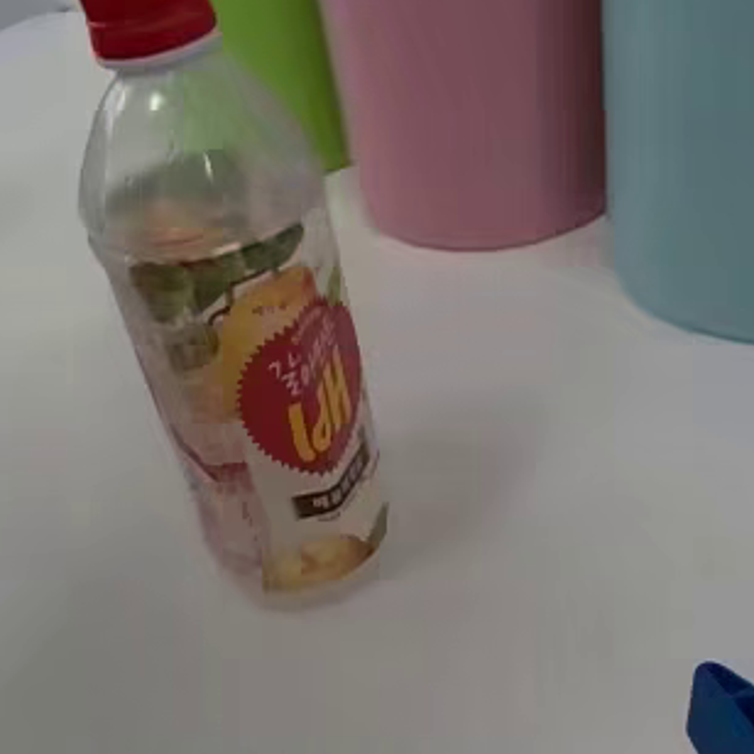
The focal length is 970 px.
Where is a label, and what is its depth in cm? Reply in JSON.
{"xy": [260, 383], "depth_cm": 27.5}
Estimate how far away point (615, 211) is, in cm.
43.2
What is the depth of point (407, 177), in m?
0.484
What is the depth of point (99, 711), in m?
0.316
